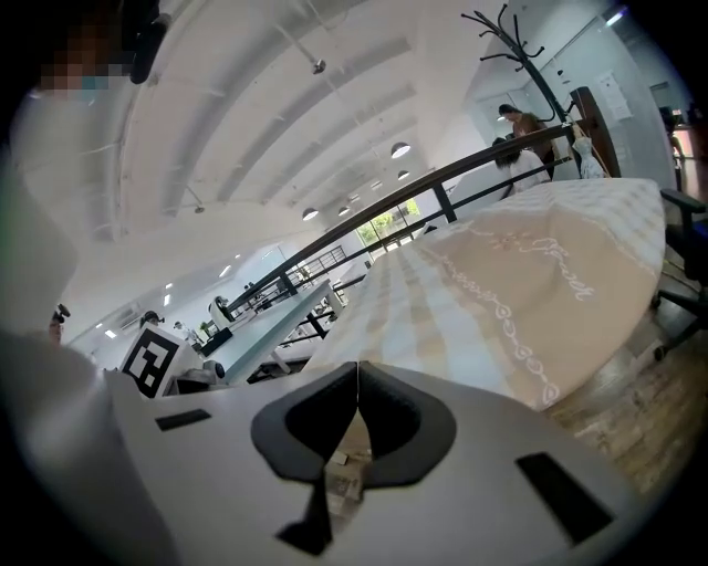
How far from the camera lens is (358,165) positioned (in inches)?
205.49

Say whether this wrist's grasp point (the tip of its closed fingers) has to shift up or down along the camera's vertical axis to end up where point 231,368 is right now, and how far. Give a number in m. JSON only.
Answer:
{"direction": "down", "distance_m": 0.227}

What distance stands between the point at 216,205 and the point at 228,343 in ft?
14.75

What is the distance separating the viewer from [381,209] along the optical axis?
1.00 meters

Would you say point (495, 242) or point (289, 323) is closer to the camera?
point (495, 242)

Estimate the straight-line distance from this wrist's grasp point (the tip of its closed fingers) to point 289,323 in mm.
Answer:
667

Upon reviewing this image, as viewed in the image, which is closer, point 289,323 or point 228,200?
point 289,323

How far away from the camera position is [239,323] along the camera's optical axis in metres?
1.30

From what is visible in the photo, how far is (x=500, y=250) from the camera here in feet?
0.94

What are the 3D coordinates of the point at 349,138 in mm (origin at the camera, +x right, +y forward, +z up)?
(-254, 3802, 3994)

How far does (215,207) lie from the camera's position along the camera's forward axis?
333.7cm

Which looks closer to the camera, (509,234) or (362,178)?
(509,234)

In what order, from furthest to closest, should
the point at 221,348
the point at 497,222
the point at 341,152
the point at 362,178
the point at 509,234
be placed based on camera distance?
the point at 362,178 → the point at 341,152 → the point at 221,348 → the point at 497,222 → the point at 509,234

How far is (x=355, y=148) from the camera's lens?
4325 millimetres

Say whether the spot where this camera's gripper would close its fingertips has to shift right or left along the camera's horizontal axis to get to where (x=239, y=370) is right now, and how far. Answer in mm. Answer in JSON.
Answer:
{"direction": "left", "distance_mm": 388}

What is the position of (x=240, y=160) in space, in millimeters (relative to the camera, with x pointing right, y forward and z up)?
(-2573, 2748, 2678)

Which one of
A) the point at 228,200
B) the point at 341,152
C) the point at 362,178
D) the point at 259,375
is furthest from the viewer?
the point at 362,178

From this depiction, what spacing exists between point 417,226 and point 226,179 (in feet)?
14.53

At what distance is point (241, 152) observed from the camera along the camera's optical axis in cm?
254.6

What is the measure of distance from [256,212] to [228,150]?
2245mm

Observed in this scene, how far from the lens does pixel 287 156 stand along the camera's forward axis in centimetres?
350.2

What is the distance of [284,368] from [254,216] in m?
4.63

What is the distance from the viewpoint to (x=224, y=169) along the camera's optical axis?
2632mm

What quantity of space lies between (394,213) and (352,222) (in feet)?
21.47

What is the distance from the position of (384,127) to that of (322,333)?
5.55m

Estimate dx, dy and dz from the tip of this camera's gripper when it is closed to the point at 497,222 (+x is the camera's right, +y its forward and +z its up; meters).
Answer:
(0.456, 0.328, 0.248)

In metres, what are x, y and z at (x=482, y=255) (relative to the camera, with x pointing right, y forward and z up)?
(0.269, 0.312, 0.058)
